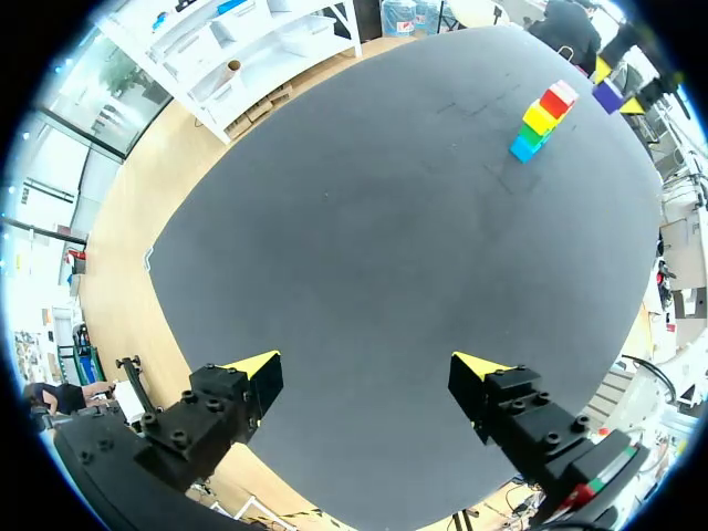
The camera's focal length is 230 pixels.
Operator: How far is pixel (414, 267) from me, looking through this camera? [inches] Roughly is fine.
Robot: Roughly 10 in.
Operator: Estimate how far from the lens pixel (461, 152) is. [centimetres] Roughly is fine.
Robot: Roughly 25 cm.
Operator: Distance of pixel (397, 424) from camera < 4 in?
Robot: No.
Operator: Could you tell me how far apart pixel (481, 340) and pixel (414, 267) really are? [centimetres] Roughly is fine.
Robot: Roughly 11 cm.
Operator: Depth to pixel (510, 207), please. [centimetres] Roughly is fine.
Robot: Roughly 24 cm.
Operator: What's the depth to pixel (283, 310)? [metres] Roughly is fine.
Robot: Roughly 0.26 m.
